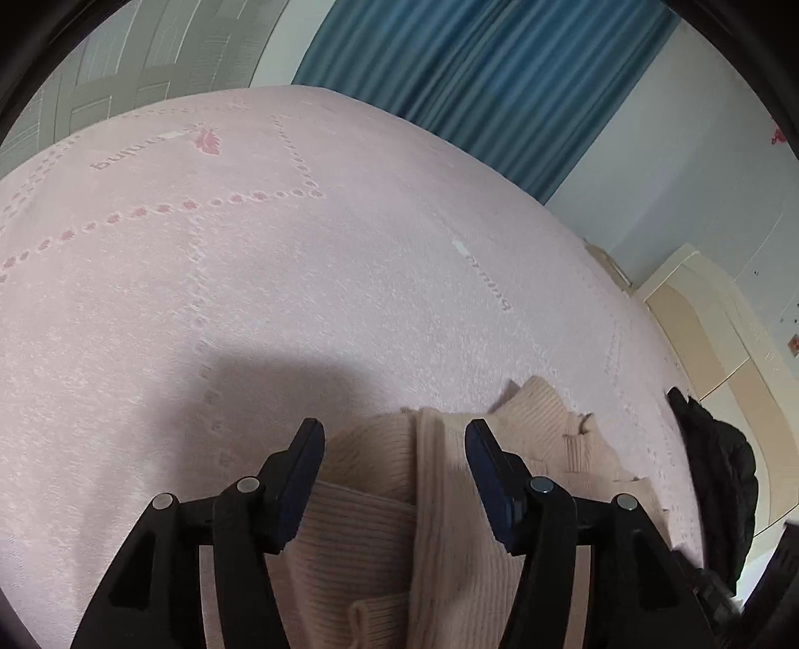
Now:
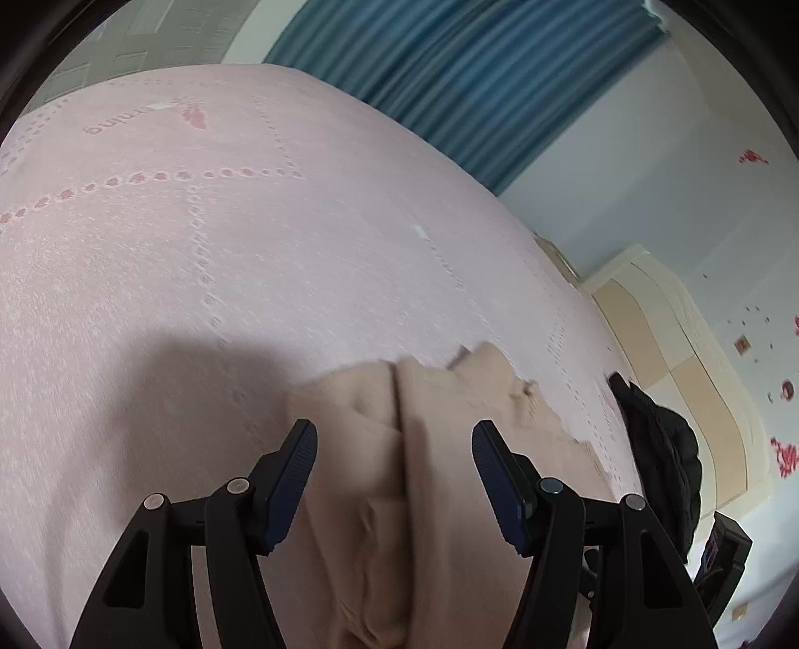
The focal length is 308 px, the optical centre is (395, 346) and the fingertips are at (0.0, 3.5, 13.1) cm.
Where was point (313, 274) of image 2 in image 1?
[327, 308]
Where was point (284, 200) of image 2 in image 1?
[300, 224]
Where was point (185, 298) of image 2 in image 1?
[174, 345]
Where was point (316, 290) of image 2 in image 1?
[330, 327]
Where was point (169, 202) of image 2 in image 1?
[168, 236]
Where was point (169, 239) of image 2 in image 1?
[164, 277]
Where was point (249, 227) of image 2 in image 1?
[256, 257]
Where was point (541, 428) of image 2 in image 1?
[596, 471]
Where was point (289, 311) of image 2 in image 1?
[293, 355]
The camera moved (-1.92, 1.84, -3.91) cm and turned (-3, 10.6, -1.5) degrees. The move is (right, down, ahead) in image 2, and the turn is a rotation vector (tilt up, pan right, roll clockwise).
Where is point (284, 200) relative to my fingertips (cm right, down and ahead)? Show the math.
Same point in image 1: (300, 224)
Lens distortion: too large to triangulate
Depth ≈ 27.2 cm
Right of the camera ≈ -11.2 cm
Down from the camera ≈ -14.8 cm
Offset = (right, down, depth) - fingertips = (-11.2, -14.8, 27.2) - (0.0, 3.5, 13.1) = (-11.2, -18.3, 14.1) cm
Is that point where the fingertips would close? no
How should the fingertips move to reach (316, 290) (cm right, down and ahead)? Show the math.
Same point in image 1: (330, 327)
Lens distortion: small
Without the rotation = (330, 327) rotated by (3, -10.6, 1.5) degrees = (268, 306)
Disparity in x = 268 - 316 = -48 px
Pixels from centre = 268 - 395 = -127 px
Depth = (focal length × move right - pixels from centre × move ahead) / disparity = (308 × (-1.92) - (-127) × (-3.91)) / (-48) = (-591.36 - 496.57) / (-48) = -1087.93 / (-48) = 22.7 cm
Right of the camera ≈ -6.0 cm
Down from the camera ≈ -4.3 cm
Offset = (right, down, depth) - fingertips = (-6.0, -4.3, 22.7) - (0.0, 3.5, 13.1) = (-6.0, -7.8, 9.6) cm
Is that point where the fingertips would close? no
